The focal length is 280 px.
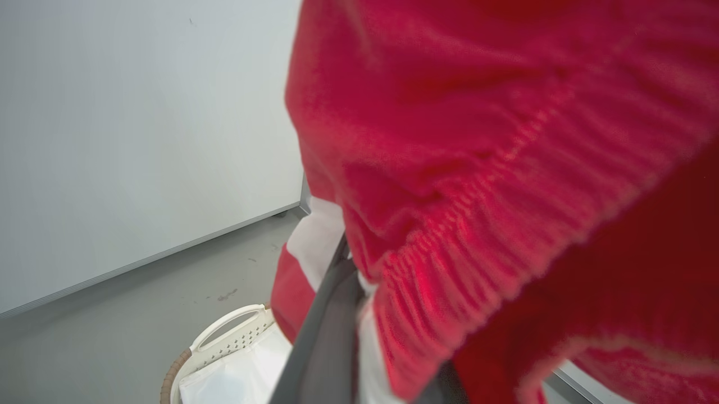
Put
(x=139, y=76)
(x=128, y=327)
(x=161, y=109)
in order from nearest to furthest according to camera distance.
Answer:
(x=139, y=76) < (x=161, y=109) < (x=128, y=327)

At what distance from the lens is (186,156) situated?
0.49 meters

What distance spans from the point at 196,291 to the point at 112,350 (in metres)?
0.17

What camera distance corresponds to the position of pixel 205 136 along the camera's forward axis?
0.50 meters

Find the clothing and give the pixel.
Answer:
(478,139)

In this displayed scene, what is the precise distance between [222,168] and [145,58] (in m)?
0.23

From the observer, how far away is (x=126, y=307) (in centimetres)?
53.3

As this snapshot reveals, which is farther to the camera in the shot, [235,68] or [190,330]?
[190,330]

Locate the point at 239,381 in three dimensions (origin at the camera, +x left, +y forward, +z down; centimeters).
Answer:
(18.9, 42.8, 28.3)

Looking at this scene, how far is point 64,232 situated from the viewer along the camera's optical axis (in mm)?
418

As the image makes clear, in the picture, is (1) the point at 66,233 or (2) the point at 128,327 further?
(2) the point at 128,327

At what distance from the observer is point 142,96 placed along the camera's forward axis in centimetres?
39.4

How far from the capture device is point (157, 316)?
0.54m

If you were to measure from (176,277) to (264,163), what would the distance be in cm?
32.4

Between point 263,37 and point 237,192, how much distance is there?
1.080 feet

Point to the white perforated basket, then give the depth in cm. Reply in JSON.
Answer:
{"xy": [224, 330], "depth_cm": 42.8}

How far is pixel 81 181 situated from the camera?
1.305 feet

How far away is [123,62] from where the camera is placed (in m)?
0.35

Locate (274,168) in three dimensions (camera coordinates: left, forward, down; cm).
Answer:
(20.5, 67.2, -8.2)
